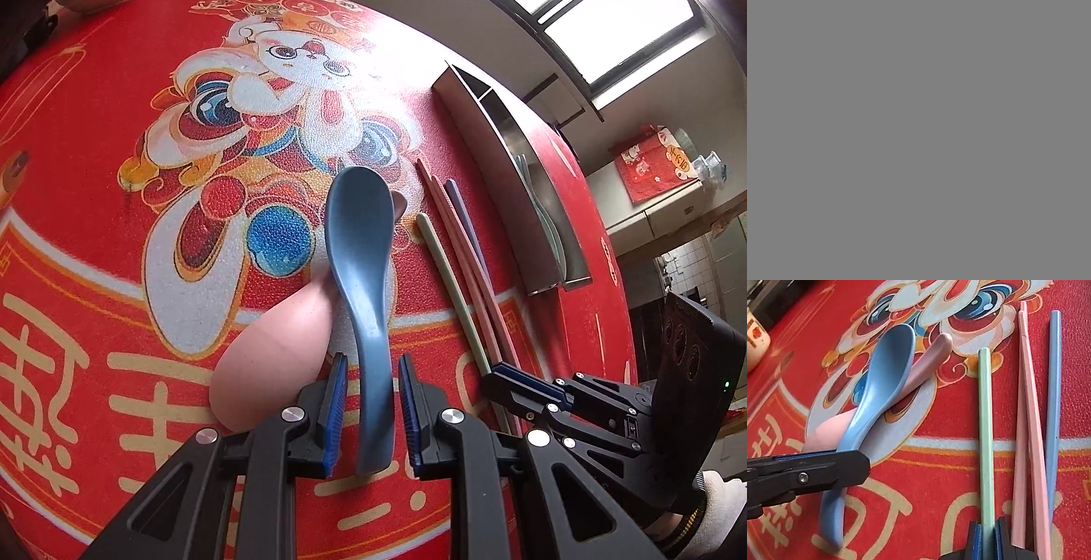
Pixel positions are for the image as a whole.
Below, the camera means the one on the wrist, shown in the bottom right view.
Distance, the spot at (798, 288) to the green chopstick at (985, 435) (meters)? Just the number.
0.561

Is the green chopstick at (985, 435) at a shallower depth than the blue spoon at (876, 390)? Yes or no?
Yes

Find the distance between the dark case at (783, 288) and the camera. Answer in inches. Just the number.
19.5

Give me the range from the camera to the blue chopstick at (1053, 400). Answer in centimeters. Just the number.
13.0

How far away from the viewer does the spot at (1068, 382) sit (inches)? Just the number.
5.4

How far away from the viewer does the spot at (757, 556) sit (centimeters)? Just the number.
19.4

